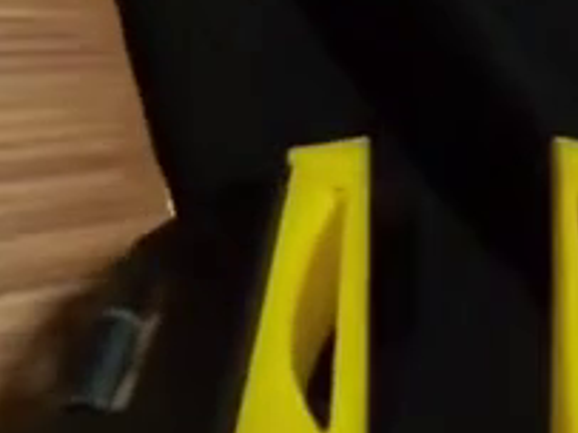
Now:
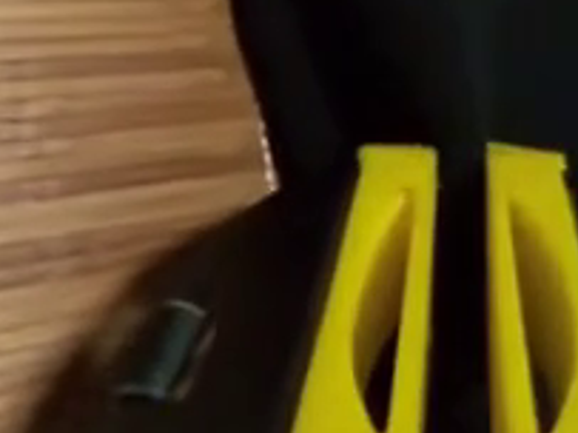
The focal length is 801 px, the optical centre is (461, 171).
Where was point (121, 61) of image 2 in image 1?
[37, 165]
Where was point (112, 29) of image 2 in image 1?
[28, 136]
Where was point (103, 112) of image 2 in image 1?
[23, 215]
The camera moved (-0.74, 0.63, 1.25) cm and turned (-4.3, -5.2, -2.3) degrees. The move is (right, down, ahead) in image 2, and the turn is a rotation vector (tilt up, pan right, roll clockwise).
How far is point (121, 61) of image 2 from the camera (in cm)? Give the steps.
In image 1: (37, 165)
Lens distortion: too large to triangulate
Estimated depth ≈ 17.3 cm
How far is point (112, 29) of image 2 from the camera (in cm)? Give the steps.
In image 1: (28, 136)
Lens distortion: too large to triangulate
Estimated depth ≈ 17.3 cm
